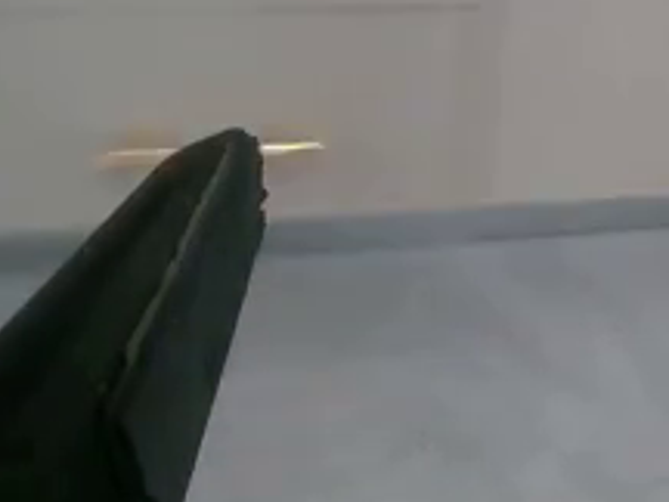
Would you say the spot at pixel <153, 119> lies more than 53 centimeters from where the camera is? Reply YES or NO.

YES

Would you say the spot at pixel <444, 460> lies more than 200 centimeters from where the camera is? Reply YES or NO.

NO

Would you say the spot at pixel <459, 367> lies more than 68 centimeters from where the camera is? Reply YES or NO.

YES

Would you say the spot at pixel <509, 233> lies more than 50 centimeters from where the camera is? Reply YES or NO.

YES

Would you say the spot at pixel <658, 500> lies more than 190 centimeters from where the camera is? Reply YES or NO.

NO

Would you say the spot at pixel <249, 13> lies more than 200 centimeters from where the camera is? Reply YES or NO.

NO

